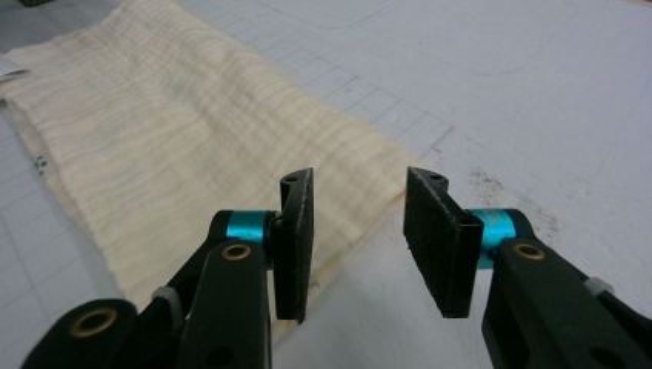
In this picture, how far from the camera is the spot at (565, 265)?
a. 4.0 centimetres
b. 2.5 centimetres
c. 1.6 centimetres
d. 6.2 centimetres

d

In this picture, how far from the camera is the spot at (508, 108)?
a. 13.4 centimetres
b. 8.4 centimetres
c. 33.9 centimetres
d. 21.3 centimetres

d

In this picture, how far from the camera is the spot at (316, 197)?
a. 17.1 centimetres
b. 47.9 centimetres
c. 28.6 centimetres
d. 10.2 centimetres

a

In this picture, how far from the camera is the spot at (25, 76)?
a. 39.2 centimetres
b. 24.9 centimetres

b

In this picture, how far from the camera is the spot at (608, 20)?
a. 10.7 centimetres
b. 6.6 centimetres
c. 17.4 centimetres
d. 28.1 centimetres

d

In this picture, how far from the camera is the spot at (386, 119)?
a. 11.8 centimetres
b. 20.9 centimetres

b

